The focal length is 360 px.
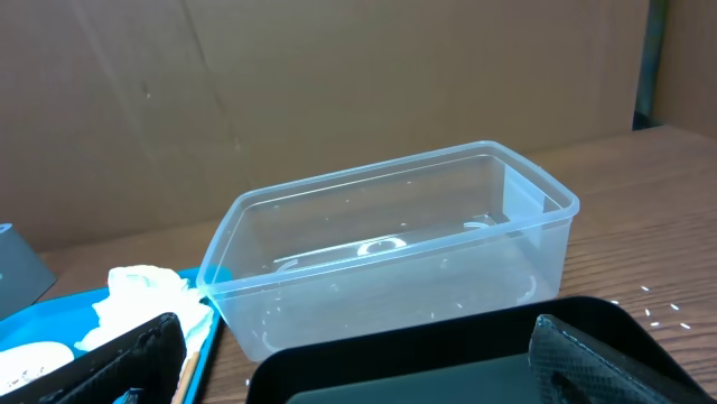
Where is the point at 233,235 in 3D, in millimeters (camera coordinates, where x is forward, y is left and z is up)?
(378, 126, -36)

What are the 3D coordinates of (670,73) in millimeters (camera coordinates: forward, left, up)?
(572, -500, 201)

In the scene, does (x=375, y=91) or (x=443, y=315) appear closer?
(x=443, y=315)

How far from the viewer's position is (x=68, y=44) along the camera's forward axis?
512 mm

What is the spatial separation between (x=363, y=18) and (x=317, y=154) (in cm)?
21.7

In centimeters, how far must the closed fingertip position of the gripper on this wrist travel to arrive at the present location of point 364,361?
20.8

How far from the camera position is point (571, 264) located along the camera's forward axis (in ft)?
1.184

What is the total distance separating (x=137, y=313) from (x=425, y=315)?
0.295 meters

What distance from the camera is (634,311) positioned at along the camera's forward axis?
296 mm

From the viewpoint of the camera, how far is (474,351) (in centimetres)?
27.8

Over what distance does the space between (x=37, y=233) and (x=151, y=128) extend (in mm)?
313

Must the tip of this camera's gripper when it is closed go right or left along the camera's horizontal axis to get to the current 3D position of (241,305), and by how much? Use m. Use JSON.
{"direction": "left", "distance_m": 0.092}

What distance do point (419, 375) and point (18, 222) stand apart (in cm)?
74.2

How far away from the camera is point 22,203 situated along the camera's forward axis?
0.619 meters

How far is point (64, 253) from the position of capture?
2.109 feet

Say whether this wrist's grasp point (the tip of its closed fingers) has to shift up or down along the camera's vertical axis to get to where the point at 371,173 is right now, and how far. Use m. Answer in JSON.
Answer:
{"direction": "up", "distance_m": 0.067}

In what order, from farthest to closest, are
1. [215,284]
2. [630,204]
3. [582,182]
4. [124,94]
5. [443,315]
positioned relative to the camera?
[124,94]
[582,182]
[630,204]
[443,315]
[215,284]

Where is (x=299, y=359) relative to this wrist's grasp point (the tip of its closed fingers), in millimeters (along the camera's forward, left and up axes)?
(187, 43, -89)

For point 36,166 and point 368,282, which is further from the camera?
point 36,166

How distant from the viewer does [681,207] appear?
40.5cm

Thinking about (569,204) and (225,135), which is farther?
(225,135)

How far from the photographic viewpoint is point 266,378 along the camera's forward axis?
27.4cm

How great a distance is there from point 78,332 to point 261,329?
0.893ft

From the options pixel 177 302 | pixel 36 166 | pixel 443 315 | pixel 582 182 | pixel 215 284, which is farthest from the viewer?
pixel 36 166

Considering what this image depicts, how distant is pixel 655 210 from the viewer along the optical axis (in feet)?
1.347

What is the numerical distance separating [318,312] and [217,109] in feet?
1.301

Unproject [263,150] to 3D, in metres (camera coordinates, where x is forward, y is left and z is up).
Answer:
(0.599, 0.151, 0.082)
